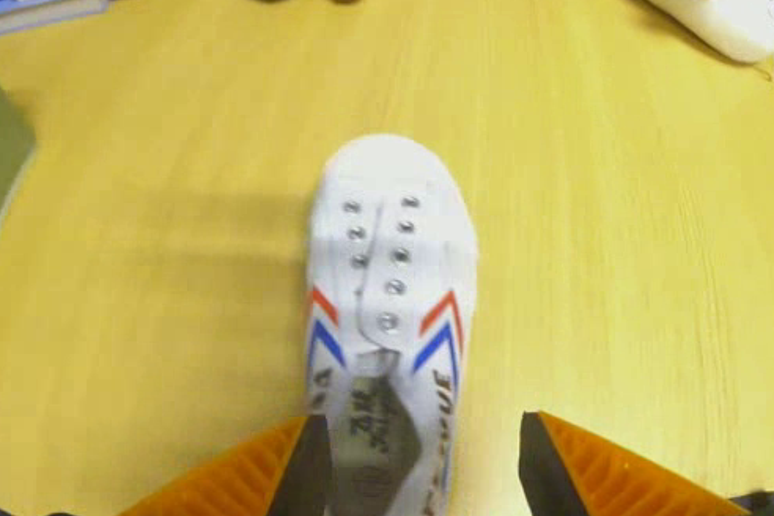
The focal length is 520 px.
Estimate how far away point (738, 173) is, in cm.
34.4
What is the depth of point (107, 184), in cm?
30.1
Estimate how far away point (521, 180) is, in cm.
32.2
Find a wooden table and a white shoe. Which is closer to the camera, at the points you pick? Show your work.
Wooden table: at (664, 266), depth ≈ 29.3 cm
White shoe: at (390, 298), depth ≈ 22.4 cm
Comparison: 22.4 < 29.3
Closer: white shoe
